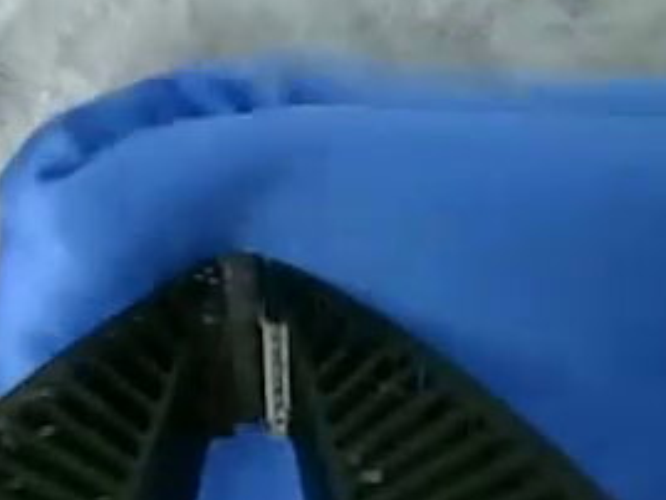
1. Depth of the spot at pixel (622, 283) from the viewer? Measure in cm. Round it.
13 centimeters
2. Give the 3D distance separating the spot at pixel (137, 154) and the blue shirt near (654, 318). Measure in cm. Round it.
6 centimeters
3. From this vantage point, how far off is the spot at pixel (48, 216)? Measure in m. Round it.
0.13 meters
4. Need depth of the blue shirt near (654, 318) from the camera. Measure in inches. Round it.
5 inches
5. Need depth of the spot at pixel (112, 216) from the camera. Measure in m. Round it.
0.13 meters
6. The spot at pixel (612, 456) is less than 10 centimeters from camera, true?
No
